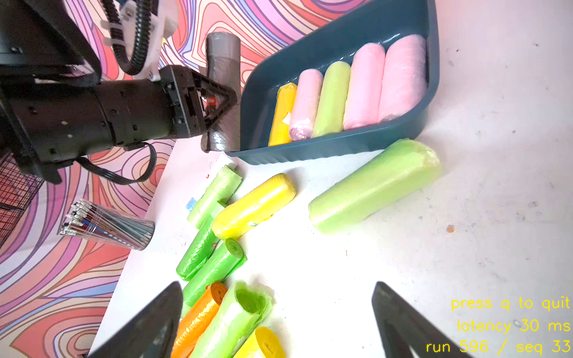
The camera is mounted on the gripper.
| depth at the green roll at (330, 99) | 326 mm |
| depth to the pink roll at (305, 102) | 354 mm |
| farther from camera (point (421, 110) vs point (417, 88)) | point (417, 88) |
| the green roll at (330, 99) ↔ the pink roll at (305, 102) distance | 45 mm |
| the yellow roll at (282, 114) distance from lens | 389 mm |
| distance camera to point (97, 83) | 174 mm |
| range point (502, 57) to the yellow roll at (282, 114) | 303 mm |
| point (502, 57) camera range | 247 mm |
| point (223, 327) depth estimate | 259 mm |
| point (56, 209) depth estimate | 565 mm |
